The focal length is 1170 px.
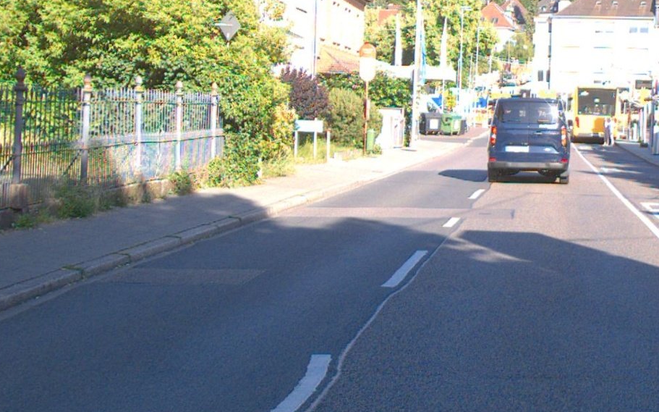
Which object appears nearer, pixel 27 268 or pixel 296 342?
pixel 296 342

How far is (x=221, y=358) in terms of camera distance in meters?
7.83

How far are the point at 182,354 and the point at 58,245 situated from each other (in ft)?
18.6

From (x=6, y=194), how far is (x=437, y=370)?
7.84 meters

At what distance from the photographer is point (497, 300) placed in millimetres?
10031

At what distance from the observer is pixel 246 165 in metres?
23.0

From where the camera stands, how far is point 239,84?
2249cm

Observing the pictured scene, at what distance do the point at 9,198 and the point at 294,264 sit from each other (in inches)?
140

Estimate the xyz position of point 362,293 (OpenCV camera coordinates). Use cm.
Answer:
(30, 73, 1047)

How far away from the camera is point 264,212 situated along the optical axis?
18.6 m

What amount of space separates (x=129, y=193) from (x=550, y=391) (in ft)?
37.3

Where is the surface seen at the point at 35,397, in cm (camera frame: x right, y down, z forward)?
(-165, 102, 693)

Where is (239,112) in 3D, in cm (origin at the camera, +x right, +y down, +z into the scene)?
(-168, -168, 2230)

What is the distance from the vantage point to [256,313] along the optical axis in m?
9.44

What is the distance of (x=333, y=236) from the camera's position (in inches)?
613

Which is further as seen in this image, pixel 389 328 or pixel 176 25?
pixel 176 25

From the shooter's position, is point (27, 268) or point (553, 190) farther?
point (553, 190)

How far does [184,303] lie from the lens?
399 inches

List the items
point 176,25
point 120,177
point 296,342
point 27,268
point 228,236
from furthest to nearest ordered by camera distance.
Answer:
point 176,25, point 120,177, point 228,236, point 27,268, point 296,342

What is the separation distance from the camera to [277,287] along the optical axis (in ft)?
35.6

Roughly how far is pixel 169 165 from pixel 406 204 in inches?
175

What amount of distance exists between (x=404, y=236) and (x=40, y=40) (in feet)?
39.4

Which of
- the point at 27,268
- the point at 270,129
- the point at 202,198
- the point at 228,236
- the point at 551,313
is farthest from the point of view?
the point at 270,129
